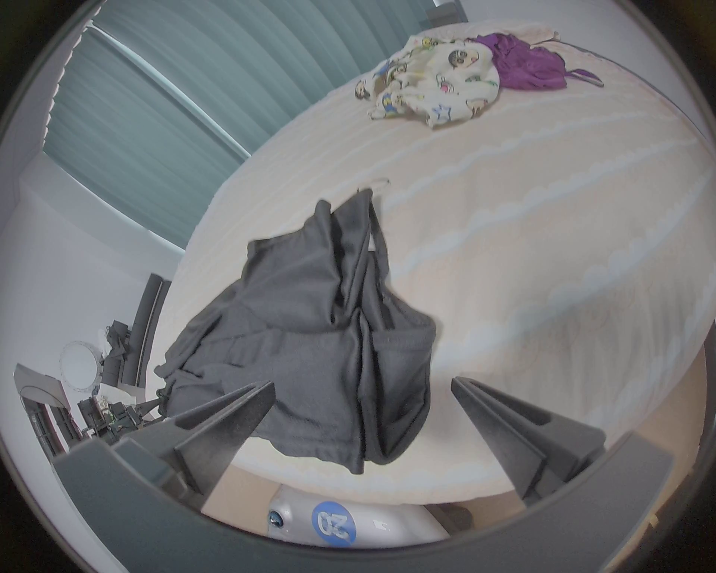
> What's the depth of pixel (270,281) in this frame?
7.9 inches
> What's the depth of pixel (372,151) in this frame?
9.7 inches
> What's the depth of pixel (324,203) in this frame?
8.0 inches
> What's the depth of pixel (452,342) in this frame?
4.4 inches
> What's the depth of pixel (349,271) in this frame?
6.1 inches
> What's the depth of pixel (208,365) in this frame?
8.4 inches
